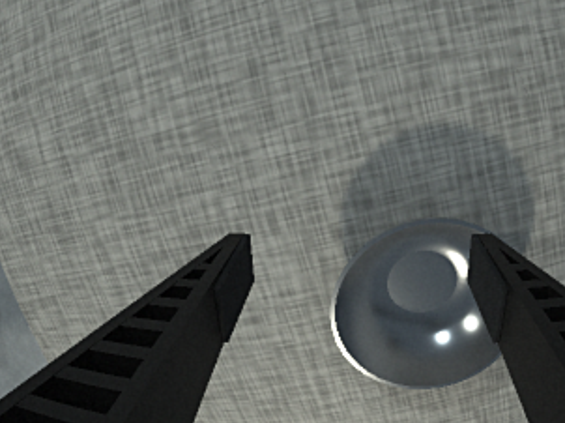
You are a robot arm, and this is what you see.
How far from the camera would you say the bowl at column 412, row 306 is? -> 34.8 centimetres
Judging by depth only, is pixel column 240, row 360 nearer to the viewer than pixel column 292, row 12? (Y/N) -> N
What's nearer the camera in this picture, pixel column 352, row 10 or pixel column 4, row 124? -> Pixel column 352, row 10
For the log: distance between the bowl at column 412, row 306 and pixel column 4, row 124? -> 37.9 centimetres
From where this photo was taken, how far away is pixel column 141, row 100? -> 33.4 centimetres
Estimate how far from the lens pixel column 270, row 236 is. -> 35.1 centimetres
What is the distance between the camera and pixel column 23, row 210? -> 38.3 centimetres
